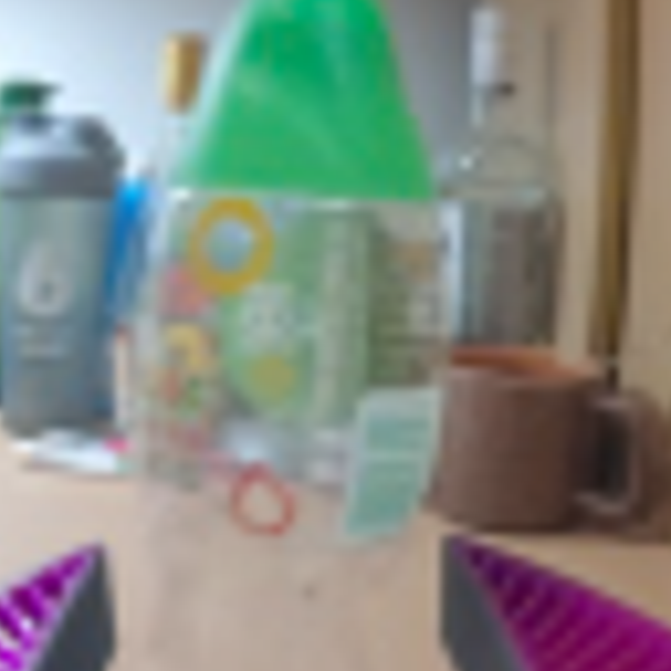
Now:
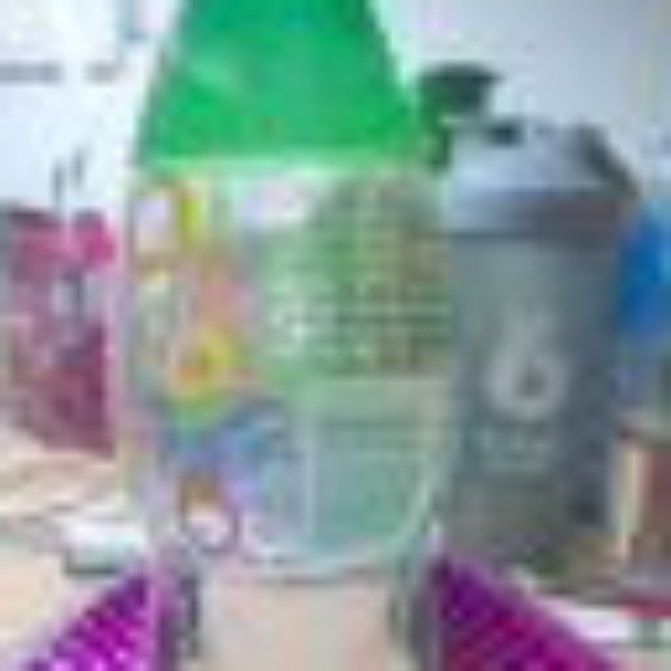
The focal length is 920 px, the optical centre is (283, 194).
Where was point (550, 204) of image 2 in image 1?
[55, 167]
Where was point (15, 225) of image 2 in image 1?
out of view
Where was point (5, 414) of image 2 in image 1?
out of view
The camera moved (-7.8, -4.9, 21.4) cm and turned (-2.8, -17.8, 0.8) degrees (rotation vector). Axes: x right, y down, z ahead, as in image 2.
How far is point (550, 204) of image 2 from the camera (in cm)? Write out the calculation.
Same point in image 1: (55, 167)
Lens distortion: too large to triangulate
Estimated depth ≈ 38.6 cm
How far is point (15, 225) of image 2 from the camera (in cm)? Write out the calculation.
Same point in image 1: out of view, so can't triangulate
Estimated depth ≈ 55.4 cm
